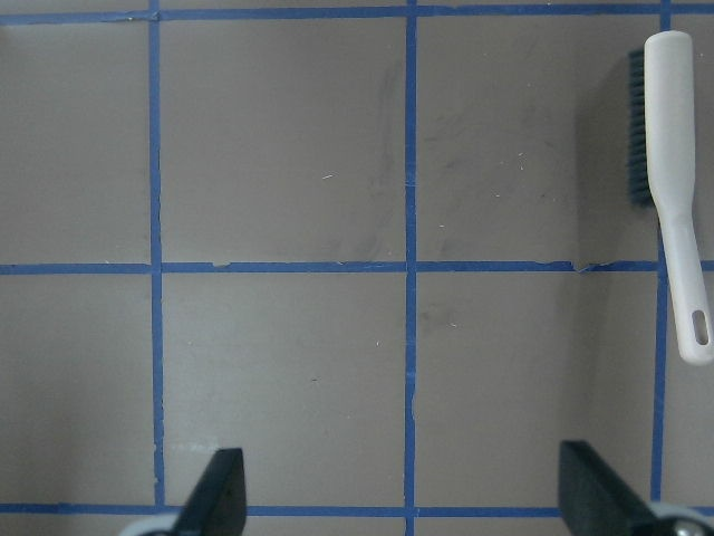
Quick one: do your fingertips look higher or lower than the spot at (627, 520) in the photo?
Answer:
higher
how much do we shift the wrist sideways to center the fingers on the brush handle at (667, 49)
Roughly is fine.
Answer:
24 centimeters right
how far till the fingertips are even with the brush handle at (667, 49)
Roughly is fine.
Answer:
29 centimeters
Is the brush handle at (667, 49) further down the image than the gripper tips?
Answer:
no
